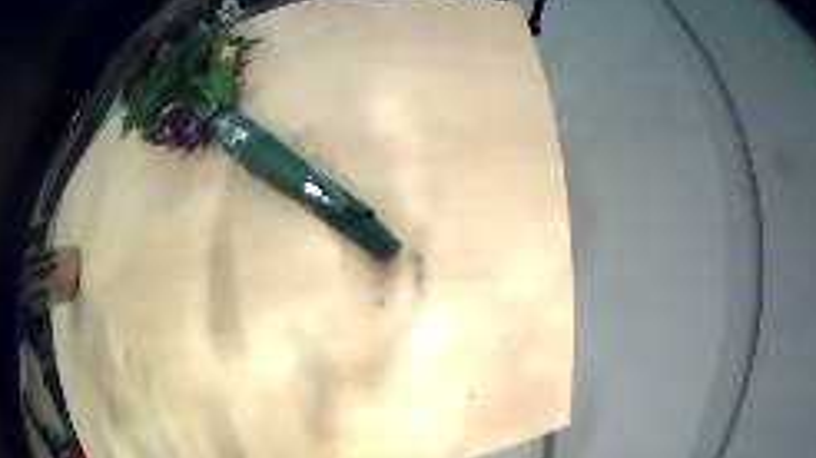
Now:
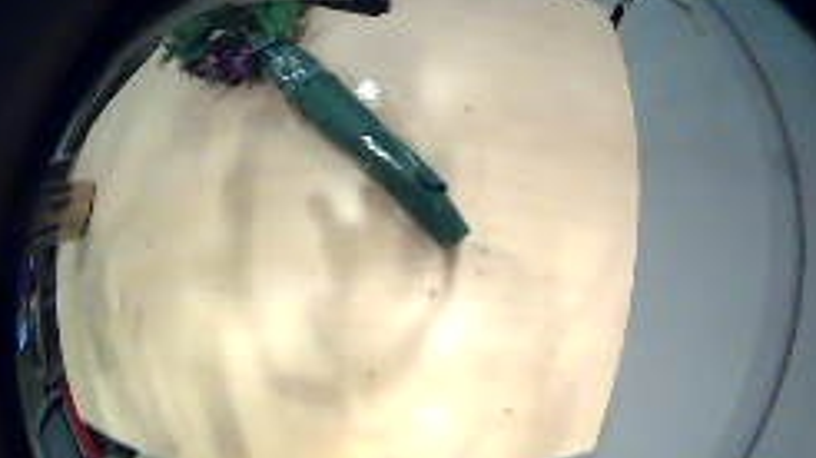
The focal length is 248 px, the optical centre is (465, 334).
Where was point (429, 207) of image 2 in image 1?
[363, 231]
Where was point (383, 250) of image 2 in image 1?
[337, 274]
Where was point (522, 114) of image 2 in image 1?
[441, 131]
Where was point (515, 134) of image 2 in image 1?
[437, 151]
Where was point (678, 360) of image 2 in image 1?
[651, 326]
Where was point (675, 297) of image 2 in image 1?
[637, 267]
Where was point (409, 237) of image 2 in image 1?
[355, 259]
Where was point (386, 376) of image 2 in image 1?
[359, 381]
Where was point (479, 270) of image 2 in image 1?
[419, 276]
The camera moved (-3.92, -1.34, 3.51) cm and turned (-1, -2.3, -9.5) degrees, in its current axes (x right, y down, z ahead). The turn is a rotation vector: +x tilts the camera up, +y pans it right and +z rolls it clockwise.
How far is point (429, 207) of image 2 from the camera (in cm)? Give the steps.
Match in image 1: (363, 231)
Lens distortion: too large to triangulate
Depth ≈ 18.3 cm
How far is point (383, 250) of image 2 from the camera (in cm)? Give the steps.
Match in image 1: (337, 274)
Lens distortion: too large to triangulate
Depth ≈ 21.5 cm
